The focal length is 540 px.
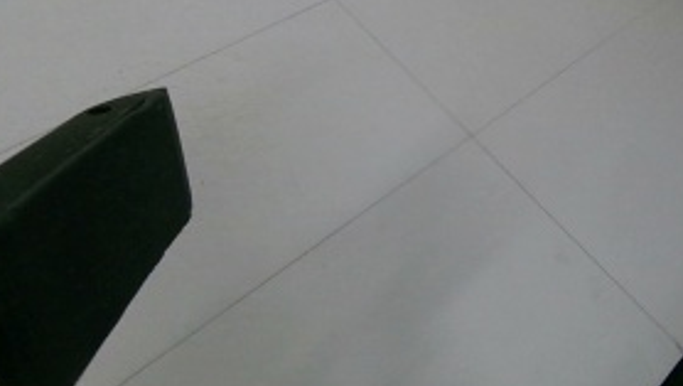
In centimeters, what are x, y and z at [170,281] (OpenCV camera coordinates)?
(-5.4, 2.8, 18.1)

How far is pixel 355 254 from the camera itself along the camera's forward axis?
0.187m

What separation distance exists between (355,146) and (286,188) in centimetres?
3.1

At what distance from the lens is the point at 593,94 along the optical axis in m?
0.222

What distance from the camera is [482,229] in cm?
19.2

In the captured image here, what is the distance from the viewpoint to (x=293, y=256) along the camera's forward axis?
7.32 inches

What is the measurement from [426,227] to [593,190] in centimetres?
7.0

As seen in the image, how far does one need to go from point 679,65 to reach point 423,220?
0.501 ft

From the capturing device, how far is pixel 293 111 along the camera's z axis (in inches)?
8.36

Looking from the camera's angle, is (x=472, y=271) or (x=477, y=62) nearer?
(x=472, y=271)

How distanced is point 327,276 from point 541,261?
0.251 feet

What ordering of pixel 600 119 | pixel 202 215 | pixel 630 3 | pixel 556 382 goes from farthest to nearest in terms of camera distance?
pixel 630 3 > pixel 600 119 > pixel 202 215 > pixel 556 382

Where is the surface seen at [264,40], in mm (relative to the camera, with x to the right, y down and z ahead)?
(-32, -65, 228)

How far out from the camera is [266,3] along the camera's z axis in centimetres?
23.8

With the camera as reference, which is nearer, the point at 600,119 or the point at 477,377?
the point at 477,377

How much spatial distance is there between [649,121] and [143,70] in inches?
8.37

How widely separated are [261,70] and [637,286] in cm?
16.7

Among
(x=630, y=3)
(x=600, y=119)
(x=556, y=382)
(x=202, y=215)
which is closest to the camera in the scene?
(x=556, y=382)

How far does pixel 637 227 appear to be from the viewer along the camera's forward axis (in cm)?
19.4

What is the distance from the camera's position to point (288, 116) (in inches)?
8.30

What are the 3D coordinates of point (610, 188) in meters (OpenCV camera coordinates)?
(0.107, -0.002, 0.201)

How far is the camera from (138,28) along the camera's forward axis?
0.748 feet
